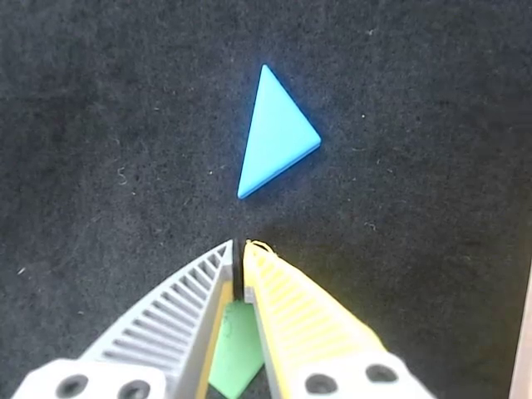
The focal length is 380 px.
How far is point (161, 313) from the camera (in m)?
0.09
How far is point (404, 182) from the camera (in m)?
0.13
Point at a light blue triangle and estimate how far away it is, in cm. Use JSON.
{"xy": [274, 134], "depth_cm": 12.6}
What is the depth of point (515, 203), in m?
0.13
